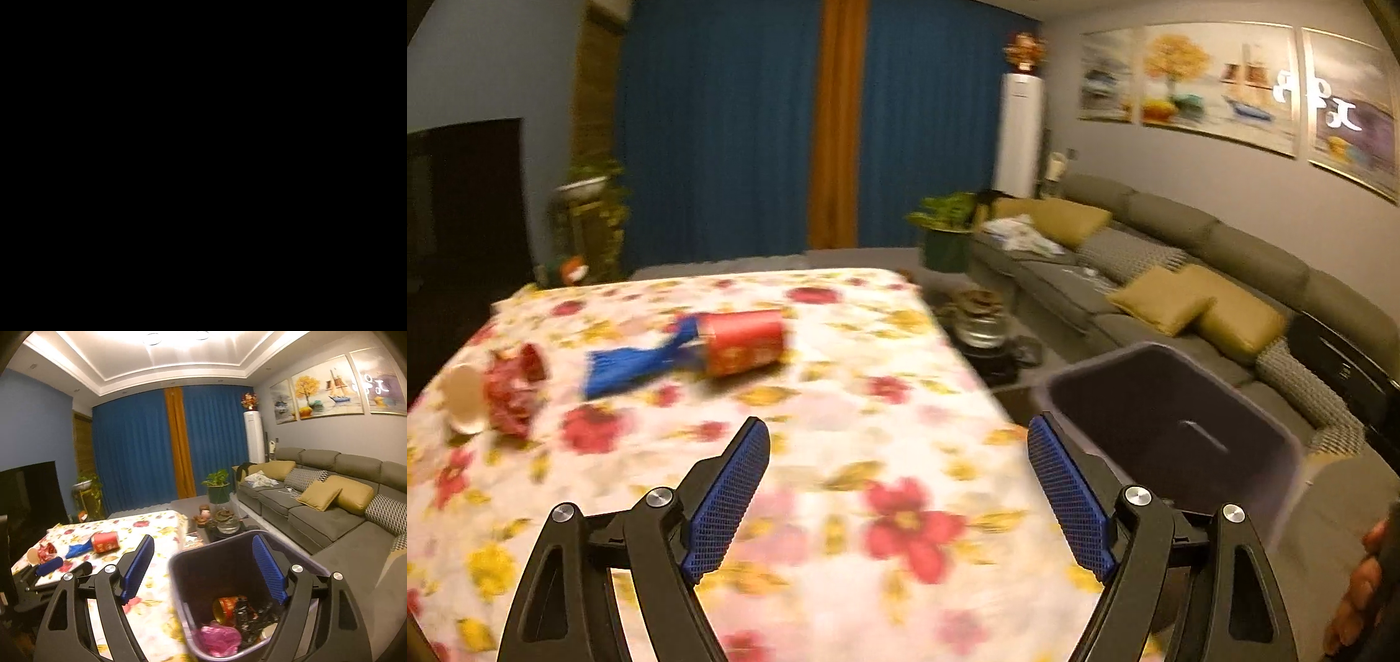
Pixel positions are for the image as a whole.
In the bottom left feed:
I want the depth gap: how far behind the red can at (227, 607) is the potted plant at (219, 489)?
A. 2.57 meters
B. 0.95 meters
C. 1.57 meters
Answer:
B
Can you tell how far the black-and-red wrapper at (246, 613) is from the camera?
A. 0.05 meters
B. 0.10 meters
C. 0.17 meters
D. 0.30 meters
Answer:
D
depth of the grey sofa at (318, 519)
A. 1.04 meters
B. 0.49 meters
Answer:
A
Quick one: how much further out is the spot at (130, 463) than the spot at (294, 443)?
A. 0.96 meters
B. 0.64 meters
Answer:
B
